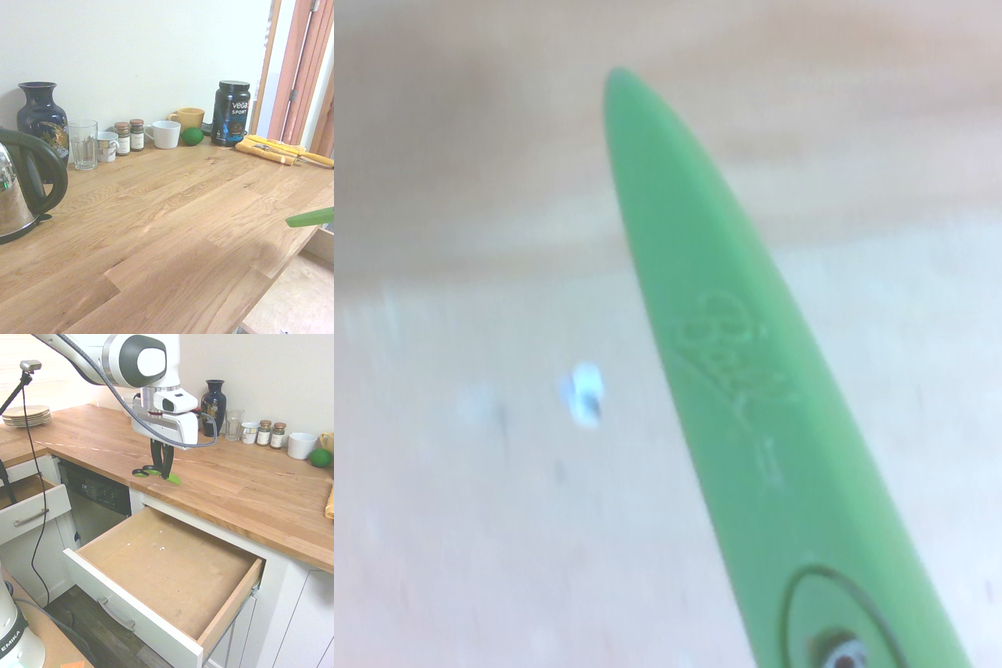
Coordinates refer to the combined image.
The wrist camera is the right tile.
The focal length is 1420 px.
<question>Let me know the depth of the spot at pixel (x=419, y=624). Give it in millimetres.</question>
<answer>~467 millimetres</answer>
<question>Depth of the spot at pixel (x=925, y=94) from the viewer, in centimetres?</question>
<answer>~26.2 centimetres</answer>
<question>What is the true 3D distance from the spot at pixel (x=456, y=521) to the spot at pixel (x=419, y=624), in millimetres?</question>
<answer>~35 millimetres</answer>
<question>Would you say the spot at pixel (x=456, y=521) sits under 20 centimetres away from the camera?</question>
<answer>no</answer>
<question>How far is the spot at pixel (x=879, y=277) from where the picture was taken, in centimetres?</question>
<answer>~47.2 centimetres</answer>
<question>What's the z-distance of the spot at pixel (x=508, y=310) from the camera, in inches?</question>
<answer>~18.3 inches</answer>
